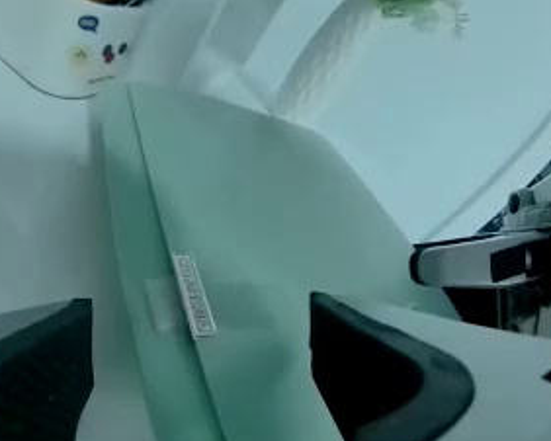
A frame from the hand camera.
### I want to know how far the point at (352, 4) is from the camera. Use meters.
Approx. 0.307 meters.

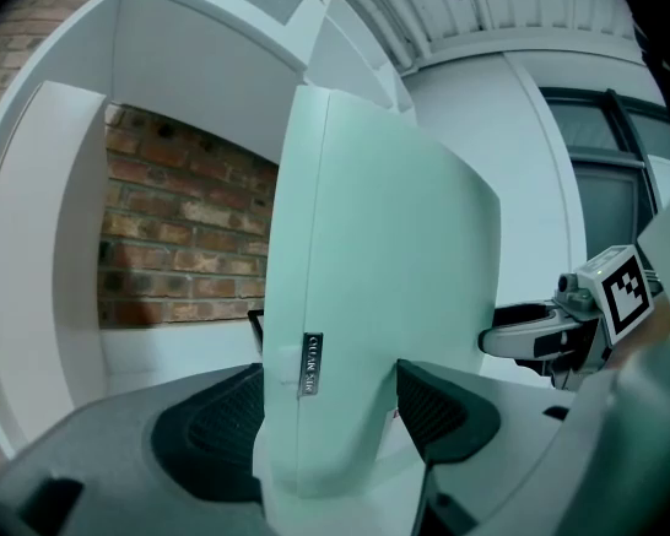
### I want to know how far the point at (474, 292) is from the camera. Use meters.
Approx. 0.118 meters.

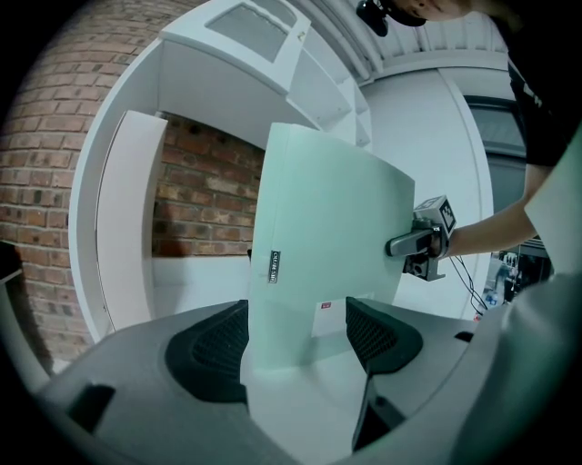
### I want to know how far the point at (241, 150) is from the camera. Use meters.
Approx. 0.482 meters.

